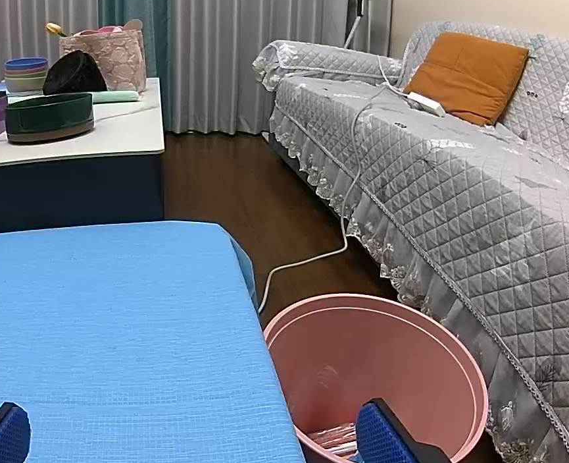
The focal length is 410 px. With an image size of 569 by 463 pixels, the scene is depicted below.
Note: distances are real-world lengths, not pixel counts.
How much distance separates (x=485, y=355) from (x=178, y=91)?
6.832 feet

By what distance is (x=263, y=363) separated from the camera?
0.32 metres

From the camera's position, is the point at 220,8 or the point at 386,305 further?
the point at 220,8

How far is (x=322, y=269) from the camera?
3.629 ft

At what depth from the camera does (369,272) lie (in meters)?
1.12

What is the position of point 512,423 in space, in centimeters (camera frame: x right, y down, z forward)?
(38.7, 27.7, 52.2)

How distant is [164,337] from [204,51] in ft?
7.08

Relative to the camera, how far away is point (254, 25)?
2131 mm

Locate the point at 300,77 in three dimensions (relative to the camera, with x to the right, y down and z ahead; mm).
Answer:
(100, -694, 1742)

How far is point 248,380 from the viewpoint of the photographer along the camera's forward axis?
0.30 metres

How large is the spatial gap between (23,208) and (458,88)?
4.818 ft

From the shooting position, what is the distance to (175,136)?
2252 millimetres

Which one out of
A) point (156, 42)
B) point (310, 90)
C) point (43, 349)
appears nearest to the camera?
point (43, 349)

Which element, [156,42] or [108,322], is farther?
[156,42]

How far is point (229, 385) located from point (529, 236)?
50.9 centimetres

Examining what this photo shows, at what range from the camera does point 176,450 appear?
23.0 cm

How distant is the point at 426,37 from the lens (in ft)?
5.80

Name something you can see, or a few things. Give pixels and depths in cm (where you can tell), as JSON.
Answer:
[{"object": "grey quilted sofa", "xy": [520, 233], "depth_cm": 56.2}, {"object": "white cable", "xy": [306, 261]}, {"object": "pink bin", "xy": [415, 345], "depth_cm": 47.4}, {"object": "table", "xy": [26, 338], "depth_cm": 29.2}]
